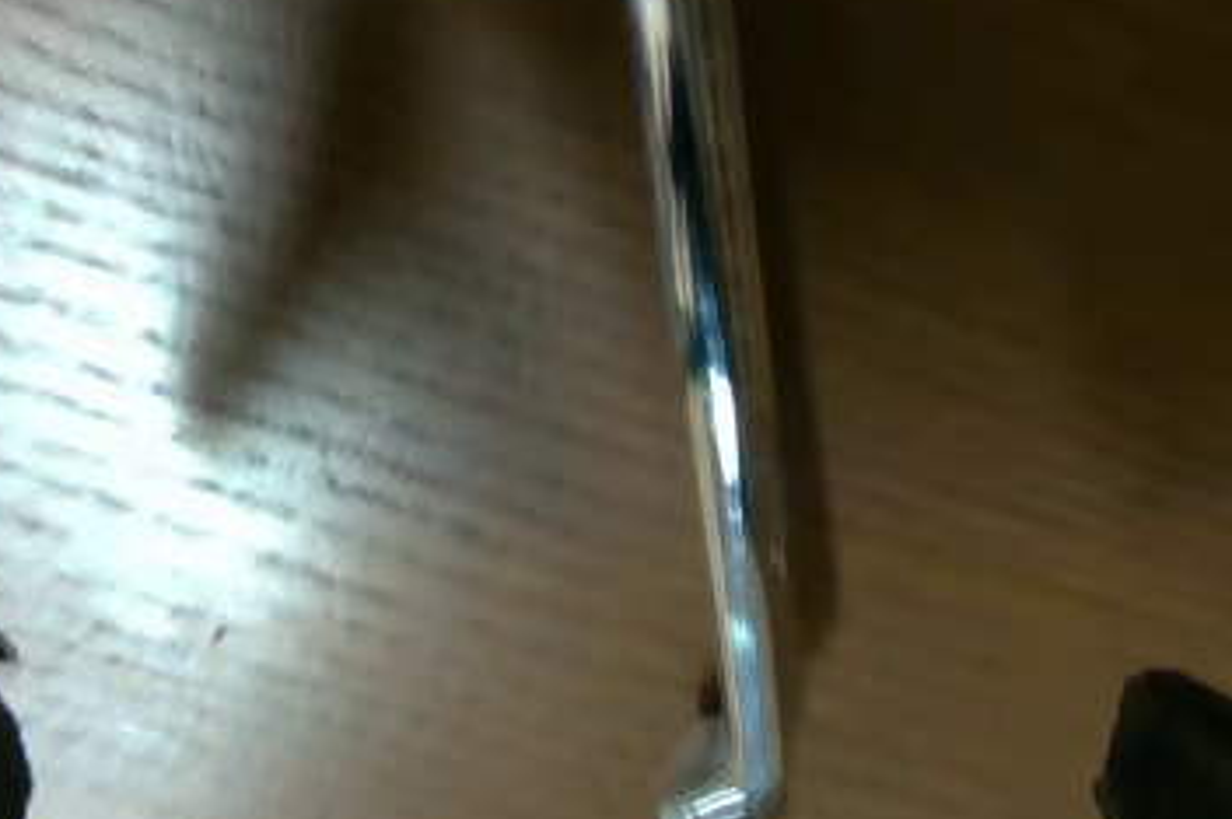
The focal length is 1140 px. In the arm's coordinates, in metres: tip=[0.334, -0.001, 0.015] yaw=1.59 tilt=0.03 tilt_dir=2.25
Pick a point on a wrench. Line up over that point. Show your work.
Wrench: pixel (722, 372)
Spot straight below the gripper: (546, 564)
Offset right in the image: about 0.017 m
Offset up in the image: about 0.024 m
Image right, in the arm's axes = (cos(yaw), sin(yaw)) = (cos(1.59), sin(1.59)) = (-0.019, 1.000)
Image up, in the arm's axes = (-sin(yaw), cos(yaw)) = (-1.000, -0.019)
Move = offset right * image right + offset up * image up = 0.017 * (-0.019, 1.000) + 0.024 * (-1.000, -0.019) = (-0.024, 0.017) m
New position = tip + move = (0.334, -0.001) + (-0.024, 0.017) = (0.310, 0.016) m
Length of the move = sqrt((-0.024)^2 + 0.017^2) = 0.029 m
Lined up before the move (within 0.02 m)? 0.029 >= 0.02, so no
